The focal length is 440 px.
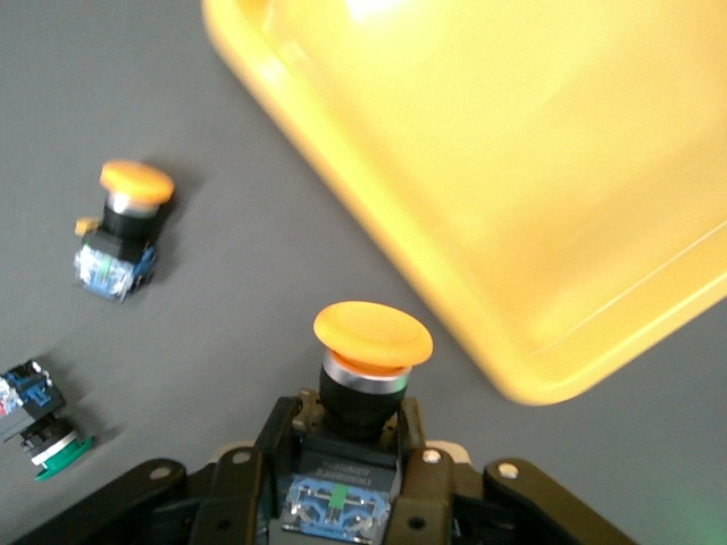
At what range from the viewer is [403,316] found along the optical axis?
0.155 metres

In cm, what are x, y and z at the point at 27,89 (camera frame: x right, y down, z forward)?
(-20.6, -11.3, 26.6)

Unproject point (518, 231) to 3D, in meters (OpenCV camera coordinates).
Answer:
(0.100, -0.028, 0.288)

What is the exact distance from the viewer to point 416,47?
0.257 meters

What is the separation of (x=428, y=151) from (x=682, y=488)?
33.5 cm

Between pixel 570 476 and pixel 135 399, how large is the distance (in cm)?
34.0

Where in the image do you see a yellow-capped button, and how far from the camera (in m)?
[360, 375], 0.132 m

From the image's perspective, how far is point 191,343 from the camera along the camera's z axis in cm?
31.3

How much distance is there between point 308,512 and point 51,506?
33.3cm

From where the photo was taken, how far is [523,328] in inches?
12.11

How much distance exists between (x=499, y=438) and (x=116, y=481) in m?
0.290

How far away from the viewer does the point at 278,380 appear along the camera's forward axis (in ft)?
1.052

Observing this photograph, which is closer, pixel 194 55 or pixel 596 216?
pixel 194 55

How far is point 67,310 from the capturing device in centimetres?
30.6

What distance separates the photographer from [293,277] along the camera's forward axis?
29.9 cm

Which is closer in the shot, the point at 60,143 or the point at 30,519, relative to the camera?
the point at 60,143

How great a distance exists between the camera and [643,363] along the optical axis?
0.318m

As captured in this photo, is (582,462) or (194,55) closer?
(194,55)
